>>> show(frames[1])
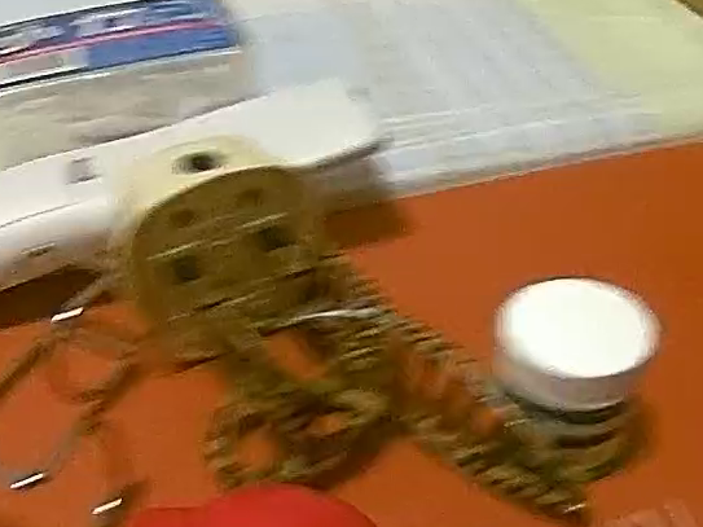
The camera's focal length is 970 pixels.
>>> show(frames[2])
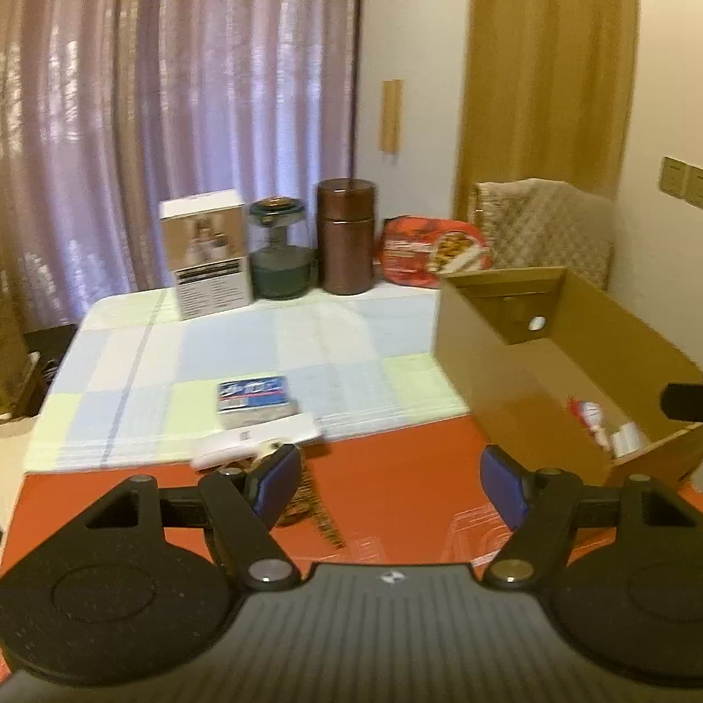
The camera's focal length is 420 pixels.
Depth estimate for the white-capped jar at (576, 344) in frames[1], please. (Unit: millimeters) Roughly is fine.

188 mm

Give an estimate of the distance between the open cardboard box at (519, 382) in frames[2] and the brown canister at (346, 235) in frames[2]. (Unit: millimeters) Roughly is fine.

425 mm

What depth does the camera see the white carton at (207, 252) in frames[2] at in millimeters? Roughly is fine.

590 mm

